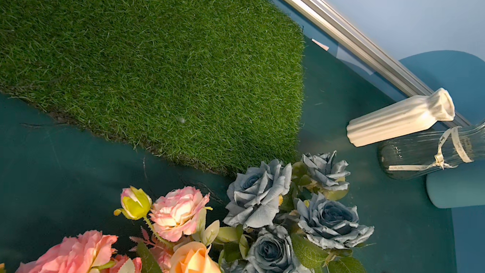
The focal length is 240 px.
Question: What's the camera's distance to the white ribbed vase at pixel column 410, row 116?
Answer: Around 16.4 inches

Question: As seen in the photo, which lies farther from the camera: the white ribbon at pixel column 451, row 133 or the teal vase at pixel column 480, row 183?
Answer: The teal vase

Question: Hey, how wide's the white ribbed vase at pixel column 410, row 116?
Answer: Around 2.2 inches

